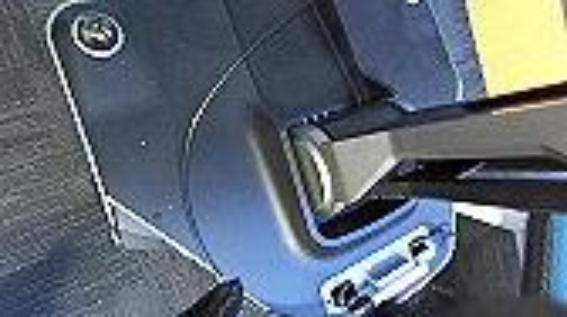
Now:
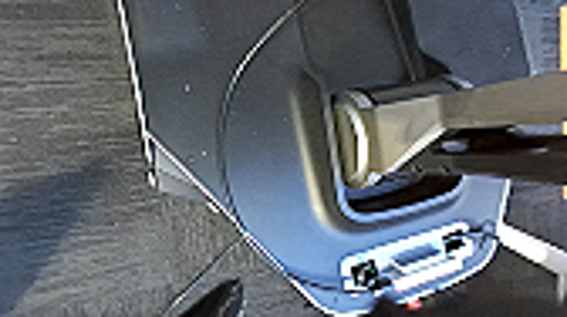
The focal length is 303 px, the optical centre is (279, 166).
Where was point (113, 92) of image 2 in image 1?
[62, 168]
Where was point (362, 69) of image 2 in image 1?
[314, 101]
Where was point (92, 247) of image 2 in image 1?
out of view
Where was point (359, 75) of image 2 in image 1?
[313, 109]
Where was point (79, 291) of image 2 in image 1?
out of view
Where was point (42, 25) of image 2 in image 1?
out of view
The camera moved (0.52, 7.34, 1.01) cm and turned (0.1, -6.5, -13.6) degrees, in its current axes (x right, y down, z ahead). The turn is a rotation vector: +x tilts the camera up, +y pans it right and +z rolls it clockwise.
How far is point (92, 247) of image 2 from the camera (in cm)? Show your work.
Same point in image 1: out of view, so can't triangulate
Depth ≈ 63.7 cm
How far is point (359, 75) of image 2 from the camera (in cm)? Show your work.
Same point in image 1: (313, 109)
Lens distortion: small
Without the rotation = (313, 109) rotated by (-0.1, 6.5, 13.6) degrees = (361, 122)
Parallax in y = 122 − 75 = 47 px
Pixels from centre = 122 − 166 = -44 px
Depth = (focal length × move down − pixels from centre × move ahead) ÷ parallax = (303 × 7.34 − (-44) × 1.01) ÷ 47 = (2224.02 − (-44.44)) ÷ 47 = 2268.46 ÷ 47 = 48.3 cm
